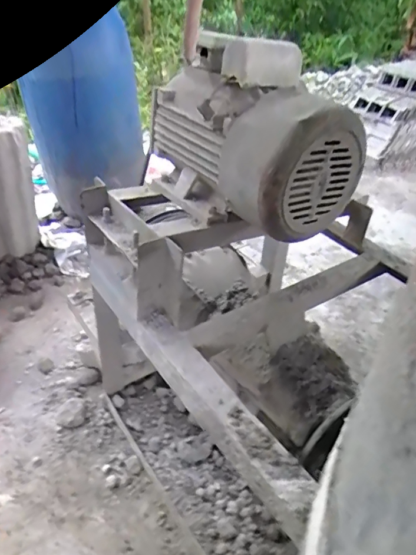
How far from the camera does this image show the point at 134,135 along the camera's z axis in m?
2.019

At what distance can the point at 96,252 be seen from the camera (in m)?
1.001

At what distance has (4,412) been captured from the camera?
53.17 inches

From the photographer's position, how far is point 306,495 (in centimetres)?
59.4

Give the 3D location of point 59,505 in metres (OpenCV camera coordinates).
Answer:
(-0.377, 0.581, 1.126)

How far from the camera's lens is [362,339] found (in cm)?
169.9

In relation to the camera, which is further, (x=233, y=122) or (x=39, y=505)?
(x=39, y=505)

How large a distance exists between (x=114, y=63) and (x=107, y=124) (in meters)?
0.276

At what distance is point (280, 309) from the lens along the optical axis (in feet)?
3.241

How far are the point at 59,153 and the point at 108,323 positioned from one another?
119.9 centimetres

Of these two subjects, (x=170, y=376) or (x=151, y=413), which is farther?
(x=151, y=413)

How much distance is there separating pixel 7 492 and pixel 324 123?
1.147 metres

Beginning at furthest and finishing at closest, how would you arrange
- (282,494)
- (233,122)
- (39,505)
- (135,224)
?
(39,505) → (135,224) → (233,122) → (282,494)

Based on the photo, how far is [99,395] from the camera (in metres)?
1.370

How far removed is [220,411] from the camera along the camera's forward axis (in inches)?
28.53

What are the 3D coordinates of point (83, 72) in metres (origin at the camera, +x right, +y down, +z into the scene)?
(-0.536, -0.884, 1.911)

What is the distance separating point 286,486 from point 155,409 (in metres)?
0.806

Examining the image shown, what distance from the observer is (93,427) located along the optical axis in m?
1.305

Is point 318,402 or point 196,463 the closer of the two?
point 318,402

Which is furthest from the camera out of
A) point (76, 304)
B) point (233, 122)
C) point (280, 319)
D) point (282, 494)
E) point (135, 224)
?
point (76, 304)

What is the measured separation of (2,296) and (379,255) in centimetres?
143.6

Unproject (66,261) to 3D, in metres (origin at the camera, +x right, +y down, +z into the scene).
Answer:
(-0.625, -0.069, 1.960)

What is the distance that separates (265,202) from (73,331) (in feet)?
3.661
